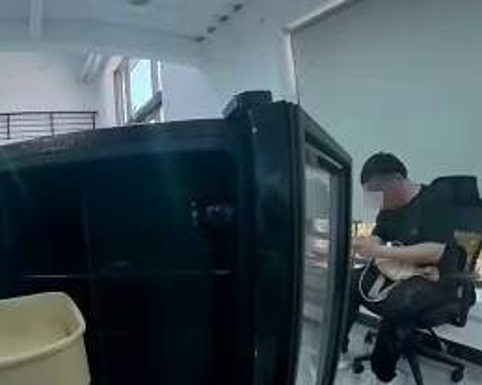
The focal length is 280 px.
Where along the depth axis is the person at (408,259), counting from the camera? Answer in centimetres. Estimated at 123.1 centimetres.
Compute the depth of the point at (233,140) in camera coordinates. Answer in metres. Depth: 0.266 metres.
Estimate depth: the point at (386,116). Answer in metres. The point at (386,116) sits about 2.079 metres away.
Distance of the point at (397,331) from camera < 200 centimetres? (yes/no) Yes.
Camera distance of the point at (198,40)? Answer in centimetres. About 327.4 centimetres.
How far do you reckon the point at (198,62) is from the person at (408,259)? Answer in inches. Roughly 120.3 inches in a straight line.
